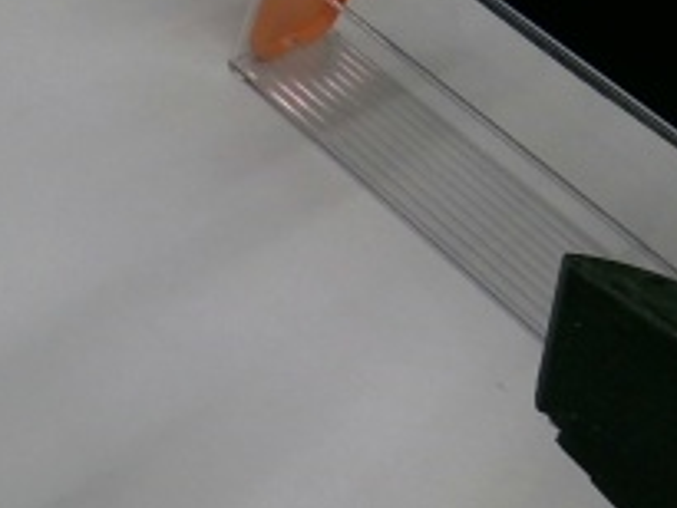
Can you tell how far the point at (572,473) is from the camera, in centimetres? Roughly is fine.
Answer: 33 centimetres.
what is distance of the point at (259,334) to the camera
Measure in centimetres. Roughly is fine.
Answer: 31 centimetres.
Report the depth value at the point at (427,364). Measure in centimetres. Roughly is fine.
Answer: 33 centimetres.
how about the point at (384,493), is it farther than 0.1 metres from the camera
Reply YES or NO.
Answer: YES.
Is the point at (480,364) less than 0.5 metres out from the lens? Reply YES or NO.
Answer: YES.
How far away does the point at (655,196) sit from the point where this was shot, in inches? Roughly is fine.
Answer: 18 inches.
